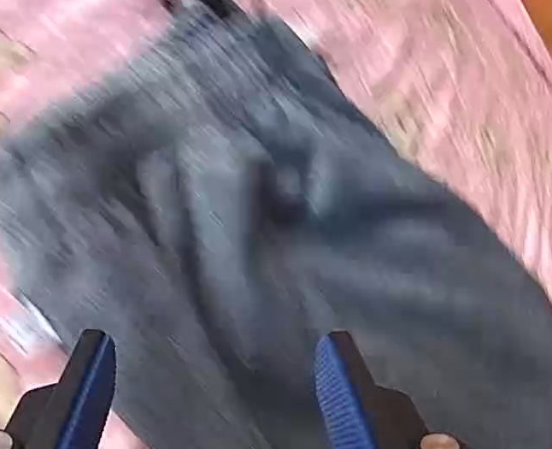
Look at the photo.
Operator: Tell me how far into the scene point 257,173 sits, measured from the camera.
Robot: about 23.0 cm
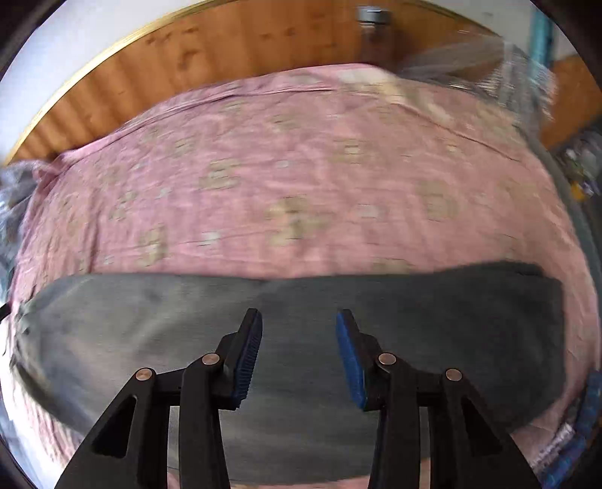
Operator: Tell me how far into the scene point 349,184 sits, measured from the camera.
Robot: about 23.9 cm
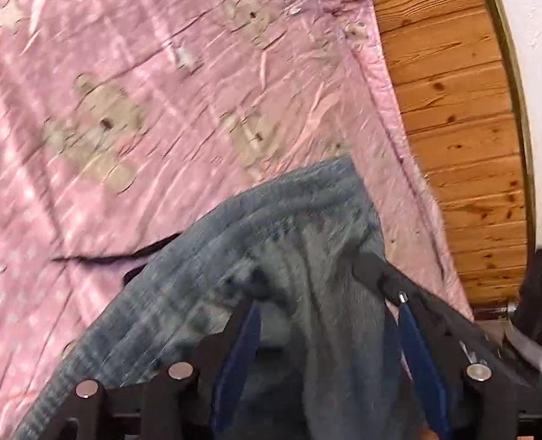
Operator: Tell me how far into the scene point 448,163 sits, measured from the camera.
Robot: about 53.0 cm
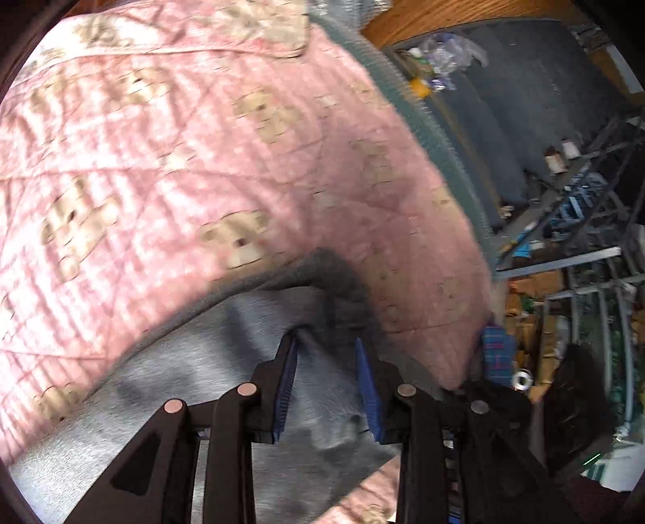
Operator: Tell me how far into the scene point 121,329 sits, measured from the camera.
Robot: about 10.8 cm
